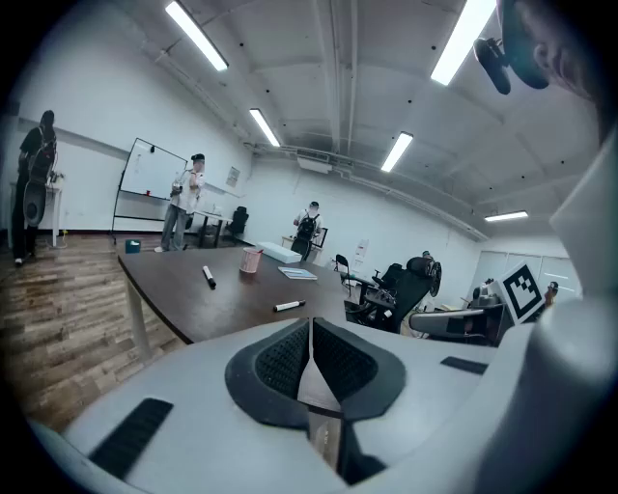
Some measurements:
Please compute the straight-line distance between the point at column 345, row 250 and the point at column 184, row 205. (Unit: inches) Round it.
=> The distance is about 152 in.
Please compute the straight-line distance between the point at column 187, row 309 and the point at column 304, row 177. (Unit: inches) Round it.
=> The distance is about 190 in.
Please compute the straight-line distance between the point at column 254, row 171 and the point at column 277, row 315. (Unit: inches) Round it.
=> The distance is about 219 in.
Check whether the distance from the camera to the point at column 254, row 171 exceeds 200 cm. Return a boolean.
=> true
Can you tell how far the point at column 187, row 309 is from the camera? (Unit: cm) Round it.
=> Maybe 29 cm.
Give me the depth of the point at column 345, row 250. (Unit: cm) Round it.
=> It's roughly 418 cm from the lens.
